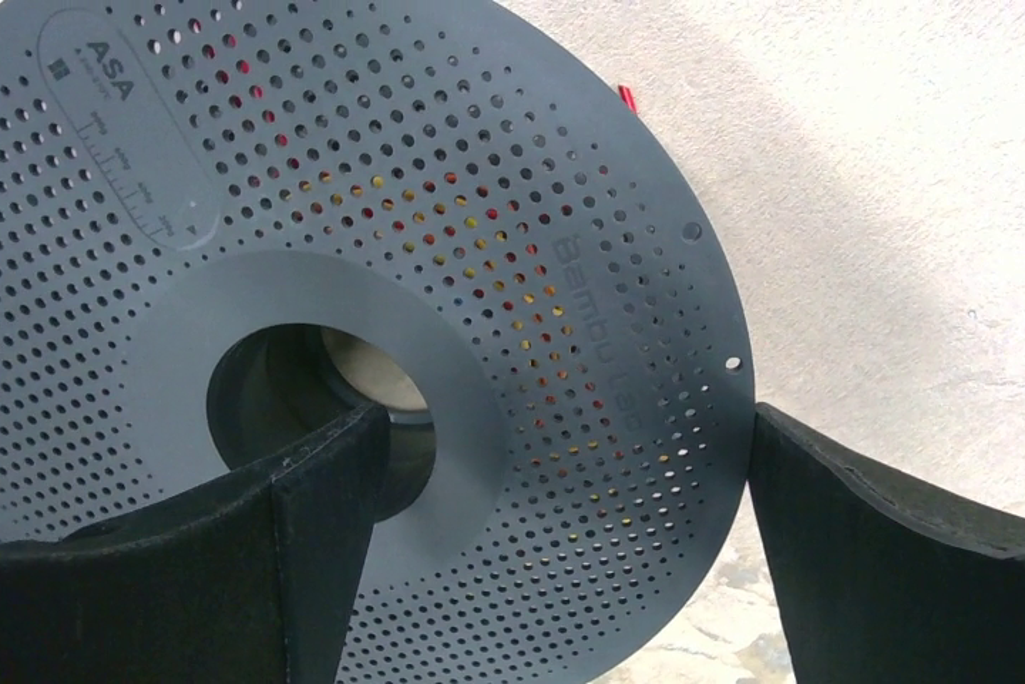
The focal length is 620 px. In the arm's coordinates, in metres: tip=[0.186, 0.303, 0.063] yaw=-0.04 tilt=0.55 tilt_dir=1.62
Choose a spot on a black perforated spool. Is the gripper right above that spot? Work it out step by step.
Black perforated spool: pixel (365, 170)
Spot straight below the gripper: (564, 415)
Offset right in the image ≈ -0.037 m
Offset up in the image ≈ 0.059 m
Image right, in the arm's axes = (cos(yaw), sin(yaw)) = (cos(-0.04), sin(-0.04)) = (0.999, -0.040)
Image up, in the arm's axes = (-sin(yaw), cos(yaw)) = (0.040, 0.999)
Move = offset right * image right + offset up * image up = -0.037 * (0.999, -0.040) + 0.059 * (0.040, 0.999) = (-0.035, 0.060) m
Target = tip + move = (0.186, 0.303) + (-0.035, 0.060) = (0.151, 0.363) m
Distance to move = sqrt((-0.035)^2 + 0.060^2) = 0.069 m
Lined up (within 0.02 m)? 0.069 >= 0.02, so no
